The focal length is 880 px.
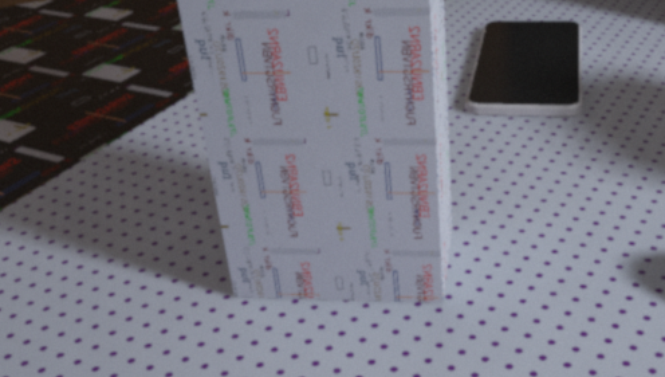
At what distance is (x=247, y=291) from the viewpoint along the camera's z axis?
0.417m

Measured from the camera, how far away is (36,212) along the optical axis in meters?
0.509

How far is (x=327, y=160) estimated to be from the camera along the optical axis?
0.372 meters

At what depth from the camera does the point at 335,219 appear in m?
0.387

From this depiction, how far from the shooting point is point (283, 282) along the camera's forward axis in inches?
16.16

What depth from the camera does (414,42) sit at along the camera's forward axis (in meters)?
0.338

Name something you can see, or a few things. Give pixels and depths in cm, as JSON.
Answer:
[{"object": "phone", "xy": [527, 70], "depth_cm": 59.5}, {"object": "box", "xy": [325, 109], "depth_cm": 36.0}]

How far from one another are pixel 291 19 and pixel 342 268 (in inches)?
4.67

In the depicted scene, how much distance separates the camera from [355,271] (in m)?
0.400

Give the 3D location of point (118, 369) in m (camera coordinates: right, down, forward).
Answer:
(-0.091, 0.077, 0.386)

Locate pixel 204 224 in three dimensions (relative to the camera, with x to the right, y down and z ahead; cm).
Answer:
(-6.8, 1.9, 48.0)

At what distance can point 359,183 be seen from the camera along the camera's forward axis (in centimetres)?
37.5
